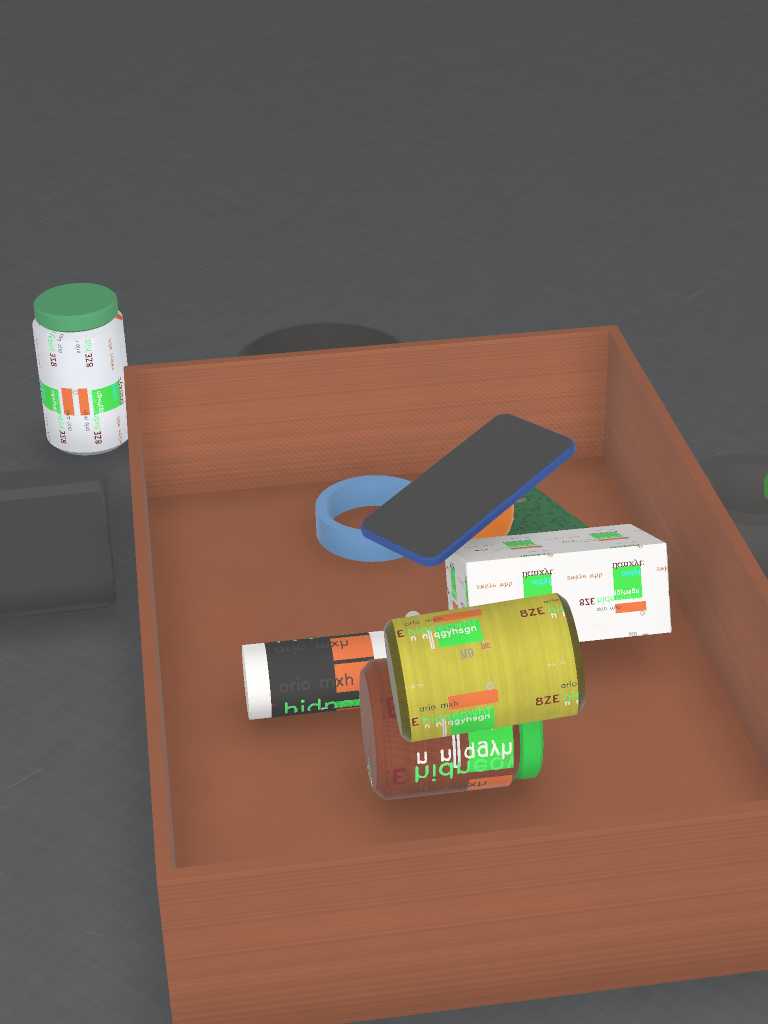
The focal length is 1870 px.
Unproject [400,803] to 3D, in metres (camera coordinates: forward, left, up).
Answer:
(1.195, -0.011, -0.187)

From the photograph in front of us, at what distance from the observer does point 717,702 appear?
4.196ft

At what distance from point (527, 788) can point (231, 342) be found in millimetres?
710

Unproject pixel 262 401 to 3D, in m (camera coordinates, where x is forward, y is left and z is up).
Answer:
(1.500, 0.098, 0.089)

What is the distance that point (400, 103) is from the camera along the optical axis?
2359 mm

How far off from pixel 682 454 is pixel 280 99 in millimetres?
1202

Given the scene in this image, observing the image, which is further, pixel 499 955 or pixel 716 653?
pixel 716 653

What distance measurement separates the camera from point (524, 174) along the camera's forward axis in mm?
2140

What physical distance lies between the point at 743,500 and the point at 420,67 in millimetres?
1177

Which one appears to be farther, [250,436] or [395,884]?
[250,436]

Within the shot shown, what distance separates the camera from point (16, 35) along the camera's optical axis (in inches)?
103.92

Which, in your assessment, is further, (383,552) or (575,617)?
(383,552)

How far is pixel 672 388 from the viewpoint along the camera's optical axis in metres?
1.68

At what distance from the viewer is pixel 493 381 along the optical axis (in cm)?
152.2

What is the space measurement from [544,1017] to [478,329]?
882mm

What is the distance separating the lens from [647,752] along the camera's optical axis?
123.4cm

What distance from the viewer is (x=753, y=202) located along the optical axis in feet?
6.74
